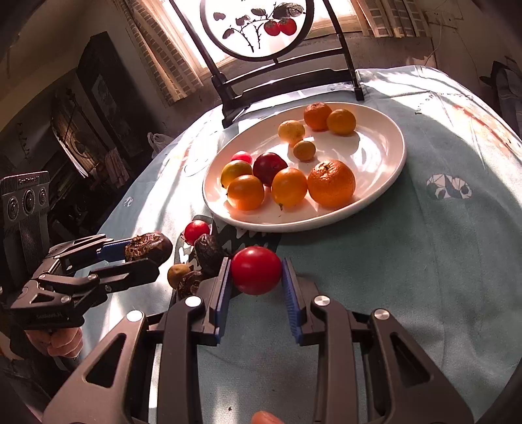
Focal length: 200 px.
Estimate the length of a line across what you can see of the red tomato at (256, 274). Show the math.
Real size: about 3.0 cm
Opposite edges: (256, 246), (256, 295)
Size in the image = 295 - 246 = 49 px
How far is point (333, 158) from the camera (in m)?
0.229
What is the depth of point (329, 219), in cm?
14.0
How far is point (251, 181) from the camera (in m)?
0.202
